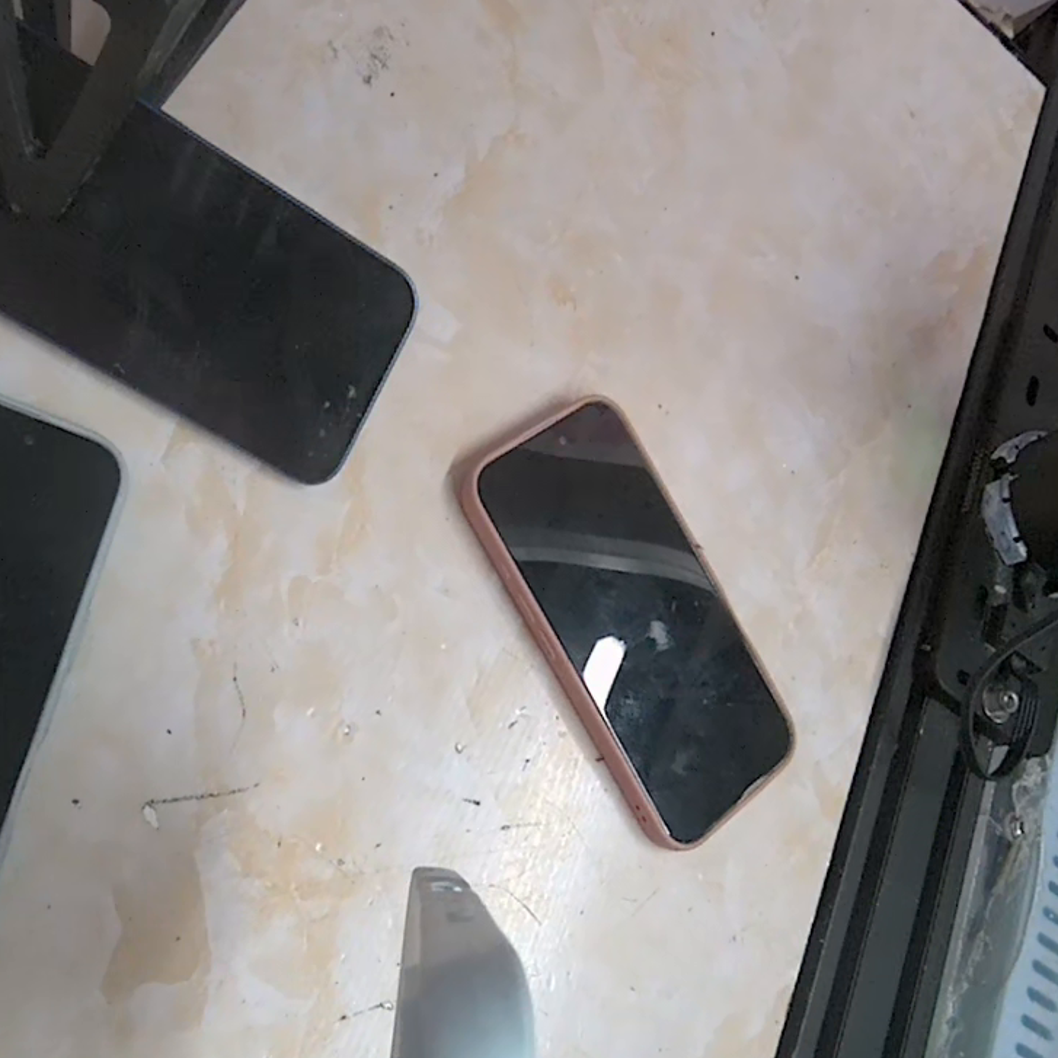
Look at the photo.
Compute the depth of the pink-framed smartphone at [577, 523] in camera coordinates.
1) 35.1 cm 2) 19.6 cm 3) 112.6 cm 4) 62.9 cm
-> 1)
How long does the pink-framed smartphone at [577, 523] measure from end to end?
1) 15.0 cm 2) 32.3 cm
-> 1)
